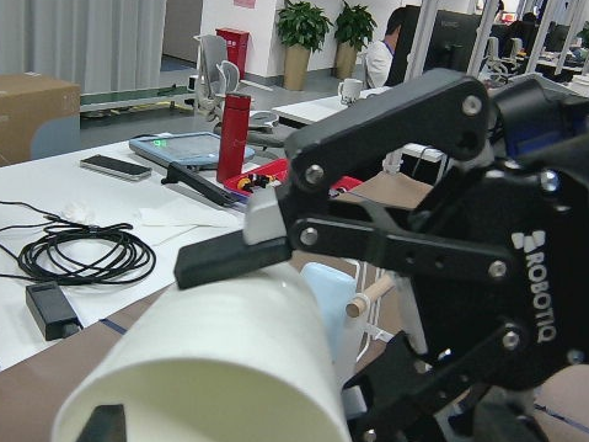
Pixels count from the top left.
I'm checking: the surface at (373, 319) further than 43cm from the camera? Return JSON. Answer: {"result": true}
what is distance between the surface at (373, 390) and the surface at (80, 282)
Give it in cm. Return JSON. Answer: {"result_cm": 77.8}
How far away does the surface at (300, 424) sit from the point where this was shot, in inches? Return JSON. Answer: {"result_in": 5.9}
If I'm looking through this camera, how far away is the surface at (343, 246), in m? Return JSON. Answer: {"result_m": 0.176}
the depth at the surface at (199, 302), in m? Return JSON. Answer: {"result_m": 0.159}
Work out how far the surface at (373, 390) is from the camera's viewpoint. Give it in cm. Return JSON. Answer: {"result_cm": 21.5}
